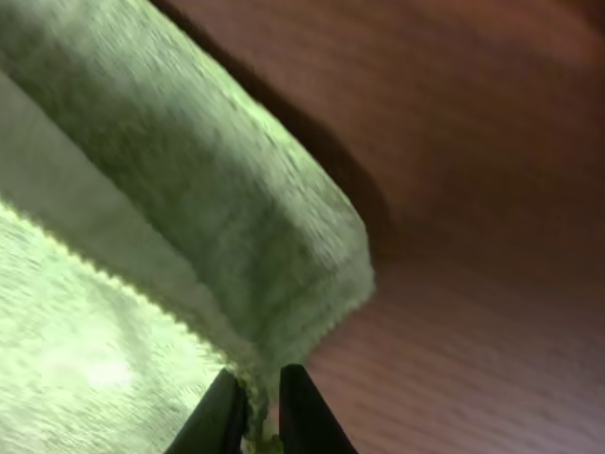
I'm the arm. In my wrist camera, how far is the light-green microfibre cloth at (94, 238) above or below where I'm pointing?
[1] up by 0.02 m
[2] down by 0.02 m
1

What forward distance along the approach axis separates the fingertips from the light-green microfibre cloth at (94, 238)?
[1] 0.03 m
[2] 0.02 m
[3] 0.01 m
1

Which way should the end effector shift to line up with the light-green microfibre cloth at (94, 238), left or right?
[1] right
[2] left
2

